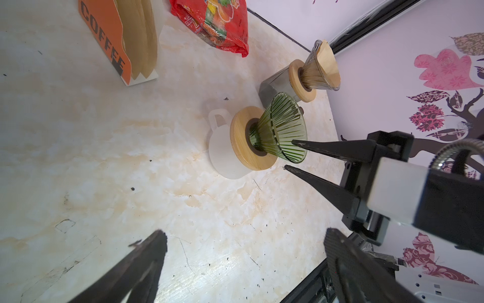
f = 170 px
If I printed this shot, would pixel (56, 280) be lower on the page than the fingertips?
Yes.
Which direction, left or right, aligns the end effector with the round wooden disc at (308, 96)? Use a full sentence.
The side of the gripper that the round wooden disc at (308, 96) is on is the right.
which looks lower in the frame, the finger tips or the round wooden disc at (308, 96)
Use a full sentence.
In the frame, the finger tips appear lower than the round wooden disc at (308, 96).
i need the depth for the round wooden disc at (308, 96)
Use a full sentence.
The round wooden disc at (308, 96) is at a depth of 15.8 in.
